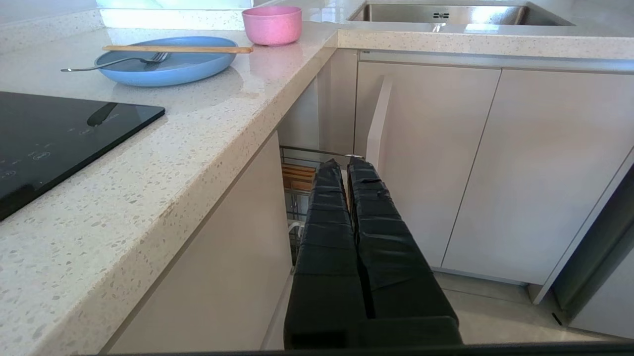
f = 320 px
What is the distance between the camera and the spot at pixel (30, 264), in millimetres? Answer in JSON.
=> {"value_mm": 191}
how far apart the spot at pixel (409, 156) and the spot at pixel (86, 126)
Answer in millimetres. Answer in JSON.
=> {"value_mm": 729}
Is it the case that the spot at pixel (496, 214) is closer to the camera than the spot at pixel (215, 159)? Answer in JSON.
=> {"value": false}
